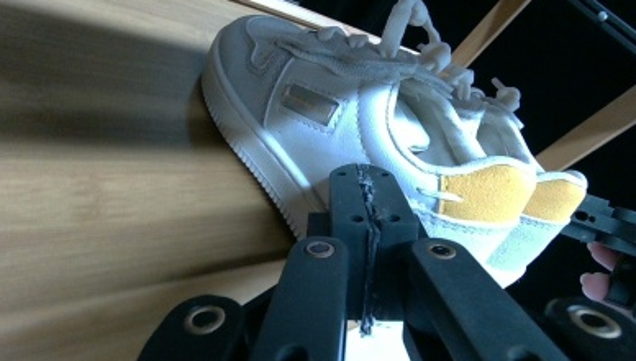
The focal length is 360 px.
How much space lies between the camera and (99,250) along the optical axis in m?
0.10

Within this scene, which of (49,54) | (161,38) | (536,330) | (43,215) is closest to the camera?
(536,330)

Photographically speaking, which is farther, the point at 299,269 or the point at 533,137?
the point at 533,137

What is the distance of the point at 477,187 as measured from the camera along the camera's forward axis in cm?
11.0

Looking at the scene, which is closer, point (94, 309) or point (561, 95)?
point (94, 309)

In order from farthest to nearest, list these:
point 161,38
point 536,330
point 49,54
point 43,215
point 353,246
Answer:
point 161,38, point 49,54, point 43,215, point 353,246, point 536,330

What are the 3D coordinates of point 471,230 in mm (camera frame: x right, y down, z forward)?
(52, 17, 118)

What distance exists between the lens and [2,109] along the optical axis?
115 mm

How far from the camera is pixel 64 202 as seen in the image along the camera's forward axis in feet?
0.35

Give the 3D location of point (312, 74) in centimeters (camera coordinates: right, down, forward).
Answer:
(-0.2, -4.2, 14.1)

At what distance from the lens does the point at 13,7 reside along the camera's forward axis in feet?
0.46

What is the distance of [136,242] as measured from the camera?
0.11m

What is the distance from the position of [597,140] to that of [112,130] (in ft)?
1.06

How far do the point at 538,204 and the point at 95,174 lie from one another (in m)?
0.16

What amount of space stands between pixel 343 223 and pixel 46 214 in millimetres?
86

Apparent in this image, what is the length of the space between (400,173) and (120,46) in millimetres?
134

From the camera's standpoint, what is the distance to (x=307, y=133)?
0.432 feet

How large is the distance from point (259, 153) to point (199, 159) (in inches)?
1.07

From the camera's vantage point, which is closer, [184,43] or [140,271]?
[140,271]

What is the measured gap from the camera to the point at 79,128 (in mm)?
125

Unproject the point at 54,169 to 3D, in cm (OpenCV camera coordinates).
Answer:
(-8.1, -0.3, 11.2)

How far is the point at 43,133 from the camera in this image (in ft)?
0.38

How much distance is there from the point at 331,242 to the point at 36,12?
15.7cm
